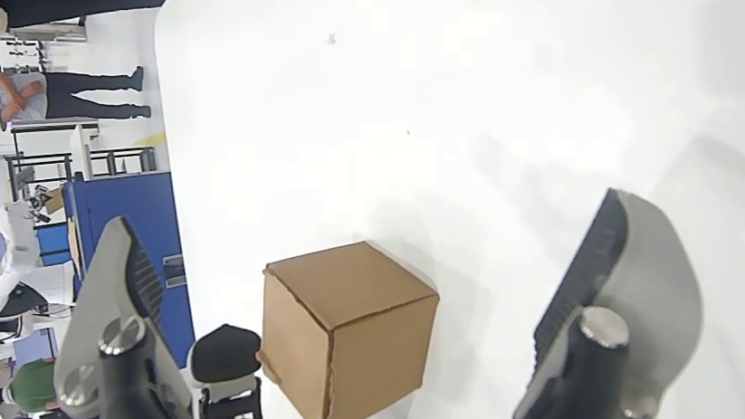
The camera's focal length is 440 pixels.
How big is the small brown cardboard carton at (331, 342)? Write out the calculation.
Real size ≈ 11.7 cm
Endpoints: (262, 360), (433, 317)
Size in the image = √((433 − 262)² + (360 − 317)²) = 176 px
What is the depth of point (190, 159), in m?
0.62
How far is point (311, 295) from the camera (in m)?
0.25
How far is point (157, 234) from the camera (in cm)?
130.5
